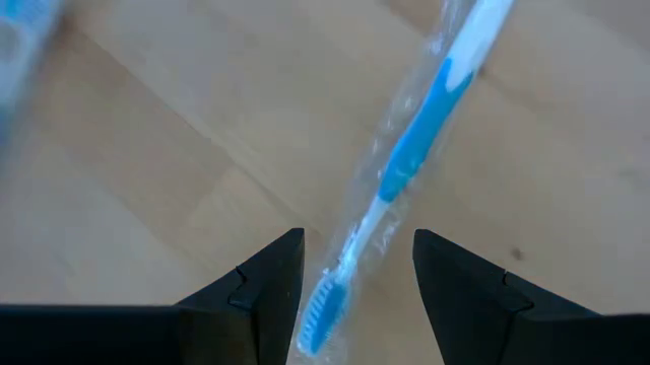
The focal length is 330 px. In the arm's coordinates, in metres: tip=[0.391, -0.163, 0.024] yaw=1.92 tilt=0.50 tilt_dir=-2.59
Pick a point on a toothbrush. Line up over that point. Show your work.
Toothbrush: pixel (326, 308)
Spot straight below the gripper: (359, 241)
Gap right in the image ≈ -0.013 m
Gap up in the image ≈ -0.025 m
Image right, in the arm's axes = (cos(yaw), sin(yaw)) = (cos(1.92), sin(1.92)) = (-0.342, 0.940)
Image up, in the arm's axes = (-sin(yaw), cos(yaw)) = (-0.940, -0.342)
Move = gap right * image right + gap up * image up = -0.013 * (-0.342, 0.940) + (-0.025) * (-0.940, -0.342) = (0.028, -0.004) m
Goal = tip + move = (0.391, -0.163) + (0.028, -0.004) = (0.419, -0.167) m
Length of the move = sqrt(0.028^2 + (-0.004)^2) = 0.028 m
Already lined up (within 0.02 m)? 0.028 >= 0.02, so no
